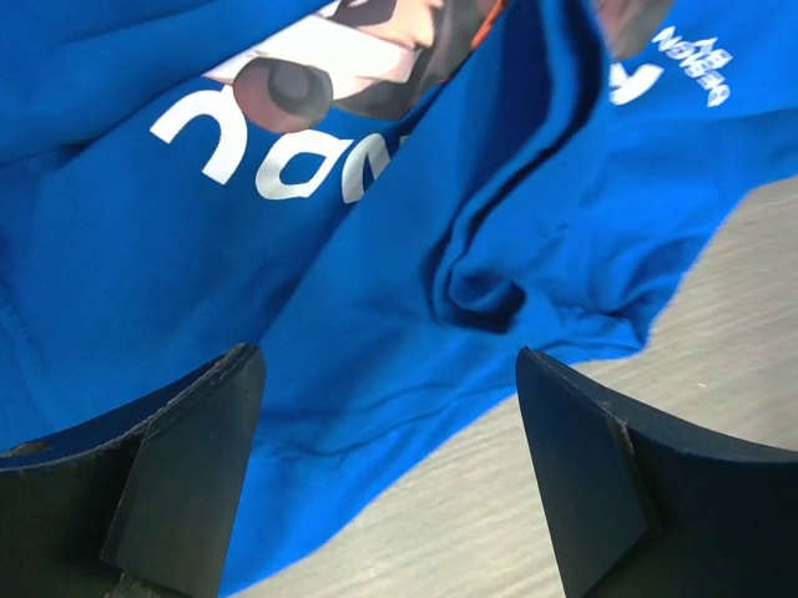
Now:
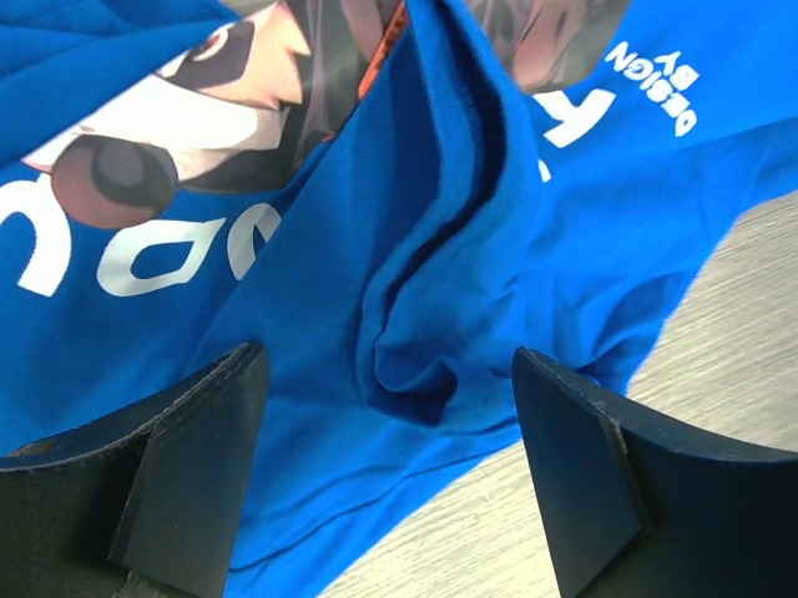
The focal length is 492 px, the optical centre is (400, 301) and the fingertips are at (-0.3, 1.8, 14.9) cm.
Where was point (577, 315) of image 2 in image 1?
[610, 266]
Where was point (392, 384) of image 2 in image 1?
[463, 302]
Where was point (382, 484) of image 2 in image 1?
[439, 399]
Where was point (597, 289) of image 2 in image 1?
[627, 245]
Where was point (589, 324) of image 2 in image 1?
[618, 274]
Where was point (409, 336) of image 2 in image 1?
[481, 263]
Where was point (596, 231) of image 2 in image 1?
[631, 191]
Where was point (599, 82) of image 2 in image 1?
[649, 58]
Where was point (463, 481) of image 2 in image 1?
[502, 409]
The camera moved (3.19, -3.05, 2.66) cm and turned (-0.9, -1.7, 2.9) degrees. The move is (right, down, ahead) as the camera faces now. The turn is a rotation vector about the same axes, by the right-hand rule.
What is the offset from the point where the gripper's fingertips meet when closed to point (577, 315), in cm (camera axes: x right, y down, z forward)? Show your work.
In image 1: (610, 266)
Lens distortion: small
Corrected for the turn = (610, 266) rotated by (0.9, 1.7, -2.9) degrees = (626, 247)
Parallax in y = 247 - 315 = -68 px
Pixels from centre = 247 - 301 = -54 px
Depth = (focal length * move down - pixels from centre * move ahead) / parallax = (492 * (-3.05) - (-54) * 2.66) / (-68) = (-1500.6 - (-143.64)) / (-68) = -1356.96 / (-68) = 20.0 cm
Right of the camera = (x - centre x) * depth / focal length = (577 - 400) * 20.0 / 492 = 7.2 cm
Down from the camera = (y - centre y) * depth / focal length = (315 - 301) * 20.0 / 492 = 0.6 cm
From the fingertips = (right, down, depth) - fingertips = (7.2, 0.6, 20.0) - (-0.3, 1.8, 14.9) = (7.5, -1.2, 5.1) cm
Would the fingertips close on that exact spot? no
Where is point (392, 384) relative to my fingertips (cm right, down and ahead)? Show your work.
In image 1: (463, 302)
Lens distortion: small
Corrected for the turn = (463, 302) rotated by (0.9, 1.7, -2.9) degrees = (478, 291)
Parallax in y = 291 - 384 = -93 px
Pixels from centre = 291 - 301 = -10 px
Depth = (focal length * move down - pixels from centre * move ahead) / parallax = (492 * (-3.05) - (-10) * 2.66) / (-93) = (-1500.6 - (-26.6)) / (-93) = -1474 / (-93) = 15.8 cm
Right of the camera = (x - centre x) * depth / focal length = (392 - 400) * 15.8 / 492 = -0.3 cm
Down from the camera = (y - centre y) * depth / focal length = (384 - 301) * 15.8 / 492 = 2.7 cm
From the fingertips = (right, down, depth) - fingertips = (-0.3, 2.7, 15.8) - (-0.3, 1.8, 14.9) = (0.0, 0.9, 0.9) cm
Would the fingertips close on that exact spot? maybe
